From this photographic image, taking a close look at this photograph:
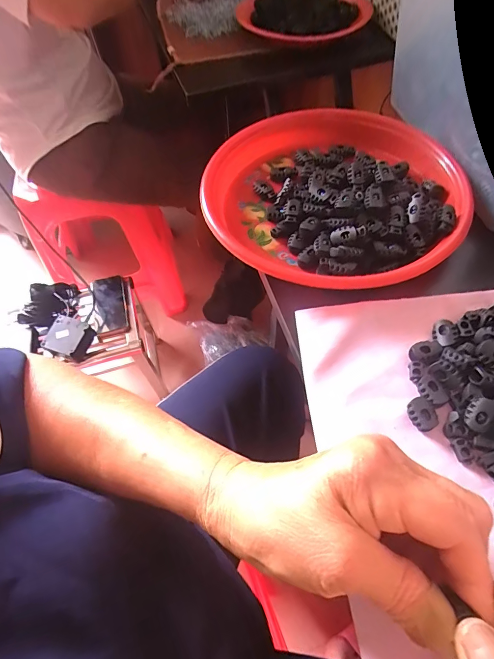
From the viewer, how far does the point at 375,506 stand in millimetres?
155

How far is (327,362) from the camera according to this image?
0.277 meters

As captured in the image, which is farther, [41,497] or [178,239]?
[178,239]

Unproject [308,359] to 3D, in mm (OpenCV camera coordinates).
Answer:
(46, 22, 280)

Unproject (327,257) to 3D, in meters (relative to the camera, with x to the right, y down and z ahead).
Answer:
(0.066, -0.059, 0.305)

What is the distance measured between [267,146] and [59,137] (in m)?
0.566

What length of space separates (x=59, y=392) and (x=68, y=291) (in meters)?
0.681

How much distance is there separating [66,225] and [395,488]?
4.440 feet

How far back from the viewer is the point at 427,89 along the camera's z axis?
0.376 m

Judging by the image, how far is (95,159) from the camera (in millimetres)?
805

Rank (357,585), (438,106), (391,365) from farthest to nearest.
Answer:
(438,106) > (391,365) > (357,585)

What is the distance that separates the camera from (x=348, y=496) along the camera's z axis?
158 mm

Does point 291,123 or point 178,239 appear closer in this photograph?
point 291,123

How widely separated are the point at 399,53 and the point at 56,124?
647mm

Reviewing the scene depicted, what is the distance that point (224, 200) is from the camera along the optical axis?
36.7 cm

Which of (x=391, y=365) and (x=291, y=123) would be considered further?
(x=291, y=123)

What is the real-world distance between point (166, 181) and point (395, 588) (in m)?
0.971

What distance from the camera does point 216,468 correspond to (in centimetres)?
20.8

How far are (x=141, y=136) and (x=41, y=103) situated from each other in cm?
19.8

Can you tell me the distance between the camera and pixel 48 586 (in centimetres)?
16.5

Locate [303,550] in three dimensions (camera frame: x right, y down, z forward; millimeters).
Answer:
(24, 94, 159)

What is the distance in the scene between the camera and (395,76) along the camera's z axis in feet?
1.418

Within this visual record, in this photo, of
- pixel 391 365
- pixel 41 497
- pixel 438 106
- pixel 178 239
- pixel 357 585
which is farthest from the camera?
pixel 178 239
